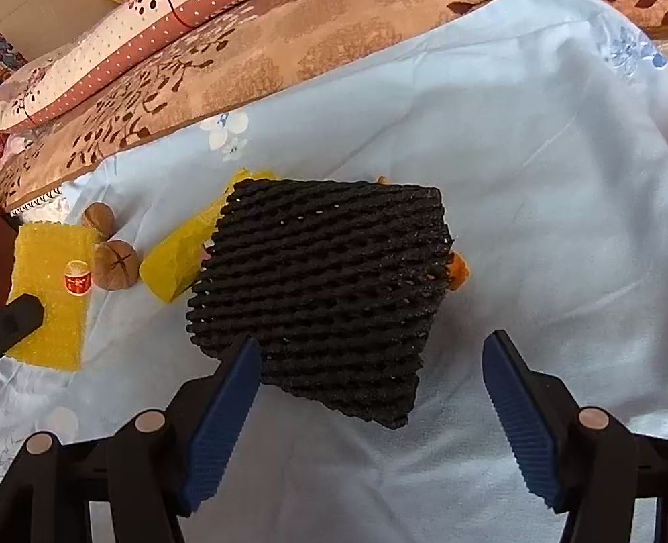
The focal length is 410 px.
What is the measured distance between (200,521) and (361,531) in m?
0.069

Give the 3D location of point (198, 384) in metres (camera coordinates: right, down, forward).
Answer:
(-0.033, 0.028, 0.094)

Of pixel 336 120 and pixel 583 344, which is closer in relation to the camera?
pixel 583 344

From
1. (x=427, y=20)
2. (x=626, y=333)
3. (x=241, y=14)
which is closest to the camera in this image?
(x=626, y=333)

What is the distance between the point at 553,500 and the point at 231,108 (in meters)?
0.401

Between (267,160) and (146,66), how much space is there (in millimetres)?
527

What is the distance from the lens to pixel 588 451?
2.48 inches

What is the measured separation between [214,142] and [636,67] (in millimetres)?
289

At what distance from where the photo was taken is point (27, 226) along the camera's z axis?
184 mm

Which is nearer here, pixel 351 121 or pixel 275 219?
pixel 275 219

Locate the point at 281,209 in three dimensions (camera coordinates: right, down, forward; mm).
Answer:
(-20, -23, 156)

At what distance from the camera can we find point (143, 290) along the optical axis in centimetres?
24.2

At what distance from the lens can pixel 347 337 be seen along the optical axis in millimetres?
129

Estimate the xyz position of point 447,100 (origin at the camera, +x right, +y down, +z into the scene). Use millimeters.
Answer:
(63, -97, 214)

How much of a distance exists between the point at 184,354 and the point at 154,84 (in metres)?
0.462

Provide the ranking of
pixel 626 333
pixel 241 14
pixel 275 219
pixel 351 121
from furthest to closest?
pixel 241 14
pixel 351 121
pixel 275 219
pixel 626 333

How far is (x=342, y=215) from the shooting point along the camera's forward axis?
14.2 cm

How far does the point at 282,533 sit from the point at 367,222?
0.114m

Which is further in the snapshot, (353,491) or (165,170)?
(165,170)

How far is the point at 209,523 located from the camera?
0.451 feet

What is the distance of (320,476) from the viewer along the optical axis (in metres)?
0.133

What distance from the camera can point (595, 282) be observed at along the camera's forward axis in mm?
124

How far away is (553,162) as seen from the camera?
161mm
